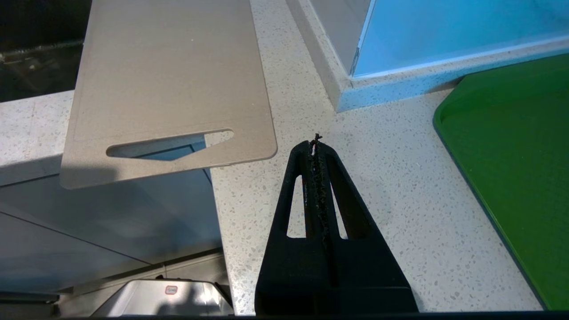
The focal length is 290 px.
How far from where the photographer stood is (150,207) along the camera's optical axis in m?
0.57

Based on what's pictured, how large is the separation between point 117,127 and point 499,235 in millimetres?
566

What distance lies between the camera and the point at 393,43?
37.6cm

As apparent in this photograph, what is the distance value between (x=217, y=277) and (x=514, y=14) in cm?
106.5

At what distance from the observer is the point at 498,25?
15.70 inches

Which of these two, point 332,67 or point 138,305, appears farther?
point 138,305

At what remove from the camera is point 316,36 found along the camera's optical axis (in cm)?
47.0

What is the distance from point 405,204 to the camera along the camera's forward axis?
0.41 m

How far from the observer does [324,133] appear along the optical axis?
1.461 feet

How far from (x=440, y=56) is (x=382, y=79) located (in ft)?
0.31

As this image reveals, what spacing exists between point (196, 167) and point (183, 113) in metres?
0.09

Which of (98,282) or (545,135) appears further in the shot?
(98,282)

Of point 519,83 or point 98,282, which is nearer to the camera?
point 519,83

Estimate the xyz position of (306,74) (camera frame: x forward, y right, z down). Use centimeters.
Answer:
(49.2, 3.4, -14.8)

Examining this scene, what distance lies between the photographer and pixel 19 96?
626 mm

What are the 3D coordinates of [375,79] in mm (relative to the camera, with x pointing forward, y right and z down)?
(427, 133, -120)

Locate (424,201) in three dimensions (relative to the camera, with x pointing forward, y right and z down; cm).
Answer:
(41.0, 19.9, 5.9)

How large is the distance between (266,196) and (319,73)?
23.2 cm

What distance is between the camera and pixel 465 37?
404 millimetres

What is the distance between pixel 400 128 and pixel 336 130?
105 mm

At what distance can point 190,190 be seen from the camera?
535 millimetres
